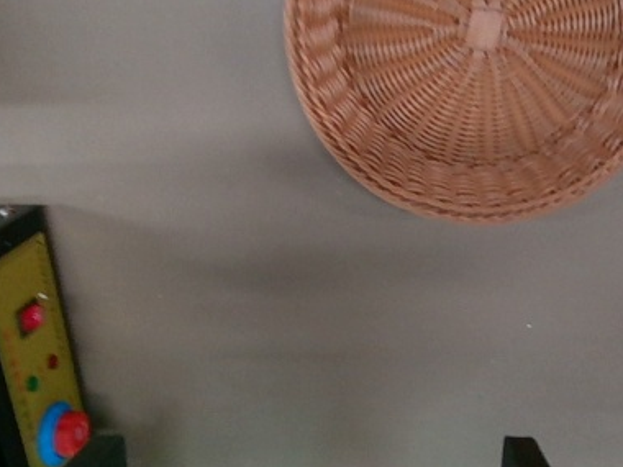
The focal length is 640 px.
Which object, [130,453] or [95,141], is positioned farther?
[130,453]

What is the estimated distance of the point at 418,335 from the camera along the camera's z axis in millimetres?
597

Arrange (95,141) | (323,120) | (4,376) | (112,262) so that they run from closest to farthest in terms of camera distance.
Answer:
(323,120)
(4,376)
(95,141)
(112,262)

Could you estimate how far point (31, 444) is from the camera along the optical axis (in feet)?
1.85

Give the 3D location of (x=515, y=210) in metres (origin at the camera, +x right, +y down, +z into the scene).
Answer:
(0.160, -0.018, 0.487)

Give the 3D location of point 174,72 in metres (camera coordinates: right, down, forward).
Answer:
(-0.113, -0.133, 0.542)

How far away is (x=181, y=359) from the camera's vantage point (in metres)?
0.64

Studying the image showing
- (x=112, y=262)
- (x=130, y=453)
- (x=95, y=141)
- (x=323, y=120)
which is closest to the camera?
(x=323, y=120)

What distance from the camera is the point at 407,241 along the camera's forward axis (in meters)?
0.57

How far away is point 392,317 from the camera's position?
59.5 centimetres

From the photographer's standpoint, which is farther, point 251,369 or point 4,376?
point 251,369

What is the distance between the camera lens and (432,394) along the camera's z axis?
0.62 metres

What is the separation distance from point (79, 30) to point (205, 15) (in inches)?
4.21

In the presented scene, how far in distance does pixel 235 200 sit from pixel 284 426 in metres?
0.24

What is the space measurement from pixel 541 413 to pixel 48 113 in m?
0.54

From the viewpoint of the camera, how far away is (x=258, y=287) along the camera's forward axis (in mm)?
602

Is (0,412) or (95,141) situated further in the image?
(95,141)

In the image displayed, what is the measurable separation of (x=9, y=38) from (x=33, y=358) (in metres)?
0.27

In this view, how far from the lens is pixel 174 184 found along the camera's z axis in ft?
1.89

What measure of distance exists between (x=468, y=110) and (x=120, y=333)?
392 millimetres

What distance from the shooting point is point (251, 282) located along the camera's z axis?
1.970 ft

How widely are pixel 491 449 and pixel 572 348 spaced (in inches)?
5.48

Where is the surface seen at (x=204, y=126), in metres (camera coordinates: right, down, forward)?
(-0.090, -0.091, 0.554)
